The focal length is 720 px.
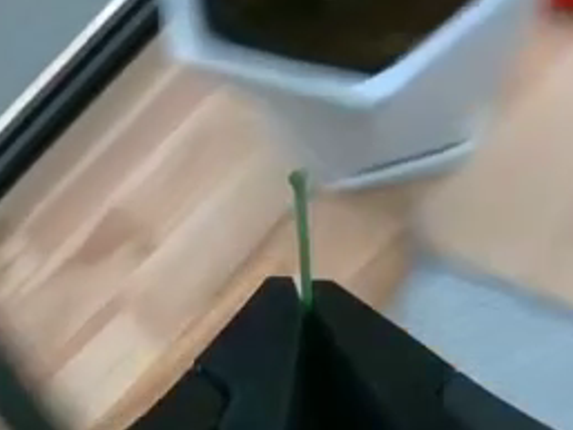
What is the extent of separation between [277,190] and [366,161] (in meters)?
0.07

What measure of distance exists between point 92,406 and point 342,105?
0.730 ft

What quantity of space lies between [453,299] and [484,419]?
0.31 meters

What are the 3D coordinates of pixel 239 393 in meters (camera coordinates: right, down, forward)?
(-0.005, 0.017, 0.069)

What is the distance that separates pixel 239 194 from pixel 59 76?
0.14 m

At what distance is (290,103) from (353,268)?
134 mm

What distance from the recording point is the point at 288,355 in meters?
0.08

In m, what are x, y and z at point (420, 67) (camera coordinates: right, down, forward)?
(0.045, -0.050, 0.248)

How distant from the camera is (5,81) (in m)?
1.38

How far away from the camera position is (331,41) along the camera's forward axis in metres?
0.26

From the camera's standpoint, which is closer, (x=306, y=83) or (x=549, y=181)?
(x=306, y=83)

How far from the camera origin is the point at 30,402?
0.39 m

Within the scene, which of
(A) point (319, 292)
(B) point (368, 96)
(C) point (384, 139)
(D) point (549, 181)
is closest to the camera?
(A) point (319, 292)

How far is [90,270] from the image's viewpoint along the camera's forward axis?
1.286 feet

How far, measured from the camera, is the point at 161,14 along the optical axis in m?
0.43

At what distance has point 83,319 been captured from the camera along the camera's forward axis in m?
0.39

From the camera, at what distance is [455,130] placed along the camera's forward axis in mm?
322

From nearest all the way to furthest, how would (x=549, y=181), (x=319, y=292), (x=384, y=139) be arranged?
1. (x=319, y=292)
2. (x=384, y=139)
3. (x=549, y=181)

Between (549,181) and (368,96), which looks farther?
(549,181)

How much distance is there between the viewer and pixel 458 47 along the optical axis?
0.25 meters

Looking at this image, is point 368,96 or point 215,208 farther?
point 215,208

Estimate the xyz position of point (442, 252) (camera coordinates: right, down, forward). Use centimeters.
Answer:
(7.9, 1.9, 37.6)

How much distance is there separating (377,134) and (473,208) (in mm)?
106
